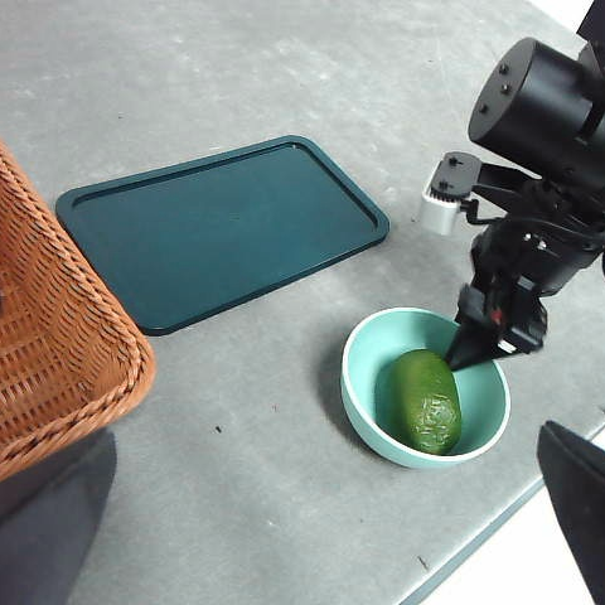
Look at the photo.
Camera-to-dark green tray located at x=221, y=227 range? Use mm.
499mm.
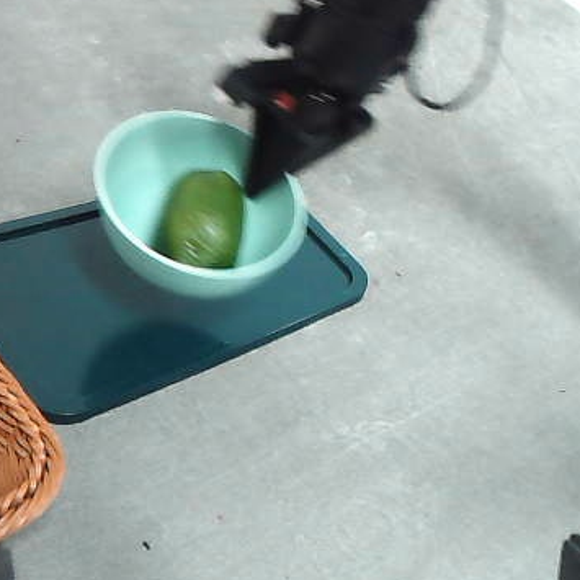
Camera-to-avocado range? Use mm.
456mm.
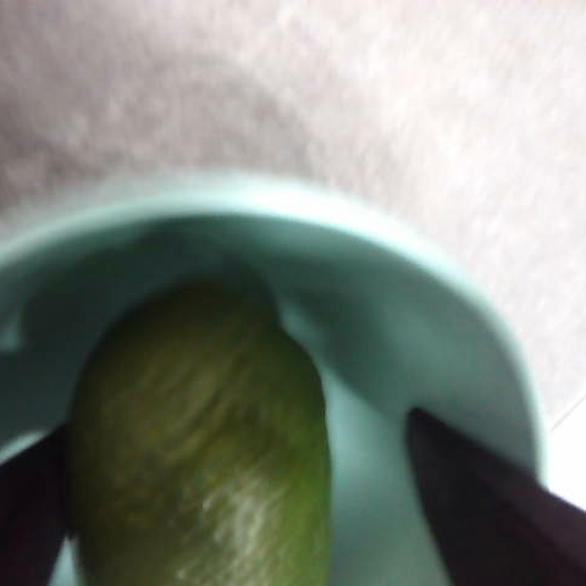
Camera-to-pale teal bowl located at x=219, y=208 range? Use mm.
123mm.
